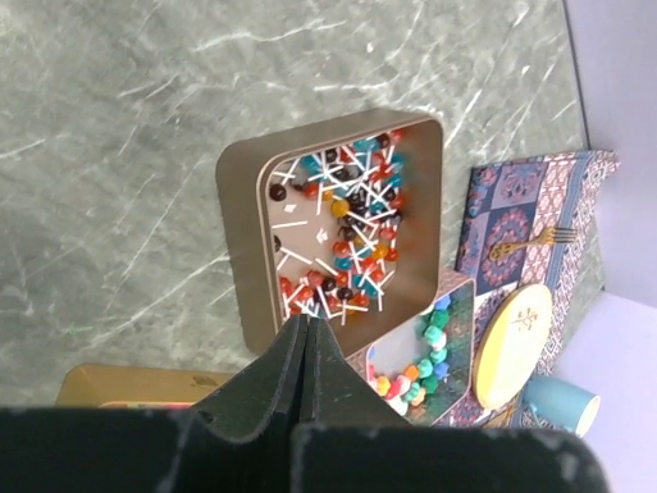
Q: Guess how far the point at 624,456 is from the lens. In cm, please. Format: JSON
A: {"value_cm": 85.2}
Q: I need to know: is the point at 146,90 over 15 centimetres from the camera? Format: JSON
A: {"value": true}
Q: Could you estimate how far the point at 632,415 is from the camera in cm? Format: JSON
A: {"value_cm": 88.3}
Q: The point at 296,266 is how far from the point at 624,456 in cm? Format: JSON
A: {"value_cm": 77.8}
